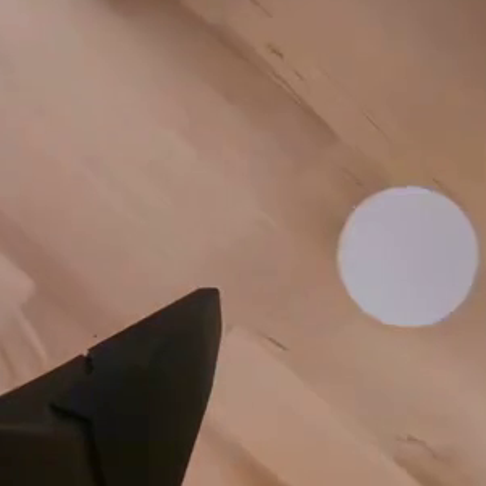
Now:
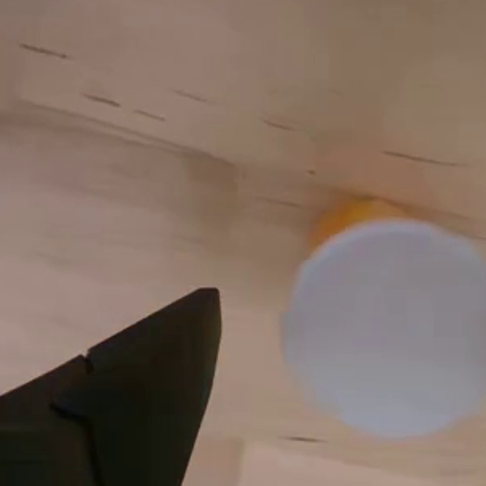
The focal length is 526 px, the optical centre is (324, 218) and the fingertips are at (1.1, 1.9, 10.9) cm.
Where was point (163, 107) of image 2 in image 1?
[309, 74]
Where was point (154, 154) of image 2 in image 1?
[286, 101]
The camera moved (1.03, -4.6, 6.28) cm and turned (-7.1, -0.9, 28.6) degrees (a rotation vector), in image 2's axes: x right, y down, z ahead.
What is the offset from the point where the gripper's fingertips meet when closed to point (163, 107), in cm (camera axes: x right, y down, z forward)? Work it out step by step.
In image 1: (309, 74)
Lens distortion: small
Corrected for the turn = (309, 74) rotated by (7.1, 0.9, -28.6) degrees = (230, 28)
Parallax in y = 28 − 107 = -79 px
Pixels from centre = 28 − 218 = -190 px
Depth = (focal length × move down − pixels from centre × move ahead) / parallax = (526 × (-4.6) − (-190) × 6.28) / (-79) = (-2419.6 − (-1193.2)) / (-79) = -1226.4 / (-79) = 15.5 cm
Right of the camera = (x − centre x) × depth / focal length = (163 − 324) × 15.5 / 526 = -4.7 cm
Down from the camera = (y − centre y) × depth / focal length = (107 − 218) × 15.5 / 526 = -3.3 cm
From the fingertips = (right, down, depth) − fingertips = (-4.7, -3.3, 15.5) − (1.1, 1.9, 10.9) = (-5.8, -5.2, 4.6) cm
Would closing now pinch that exact spot? no
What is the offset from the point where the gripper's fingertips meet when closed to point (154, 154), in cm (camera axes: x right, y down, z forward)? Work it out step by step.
In image 1: (286, 101)
Lens distortion: small
Corrected for the turn = (286, 101) rotated by (7.1, 0.9, -28.6) degrees = (224, 65)
Parallax in y = 65 − 154 = -89 px
Pixels from centre = 65 − 218 = -153 px
Depth = (focal length × move down − pixels from centre × move ahead) / parallax = (526 × (-4.6) − (-153) × 6.28) / (-89) = (-2419.6 − (-960.84)) / (-89) = -1458.76 / (-89) = 16.4 cm
Right of the camera = (x − centre x) × depth / focal length = (154 − 324) × 16.4 / 526 = -5.3 cm
Down from the camera = (y − centre y) × depth / focal length = (154 − 218) × 16.4 / 526 = -2.0 cm
From the fingertips = (right, down, depth) − fingertips = (-5.3, -2.0, 16.4) − (1.1, 1.9, 10.9) = (-6.4, -3.9, 5.5) cm
Would closing now pinch that exact spot? no
